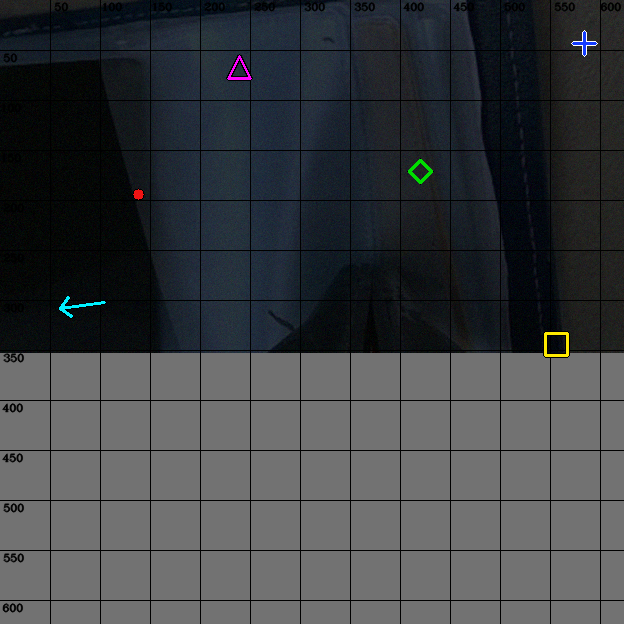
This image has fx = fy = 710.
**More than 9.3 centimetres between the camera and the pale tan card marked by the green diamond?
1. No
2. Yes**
2.

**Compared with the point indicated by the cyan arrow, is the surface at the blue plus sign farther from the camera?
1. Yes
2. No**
2.

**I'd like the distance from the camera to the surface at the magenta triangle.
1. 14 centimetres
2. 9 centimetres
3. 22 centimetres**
1.

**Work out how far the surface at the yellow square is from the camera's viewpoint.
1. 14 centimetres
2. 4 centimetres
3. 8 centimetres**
1.

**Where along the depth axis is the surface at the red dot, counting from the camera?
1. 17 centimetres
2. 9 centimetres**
1.

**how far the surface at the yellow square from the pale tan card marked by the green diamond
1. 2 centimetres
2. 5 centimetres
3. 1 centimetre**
2.

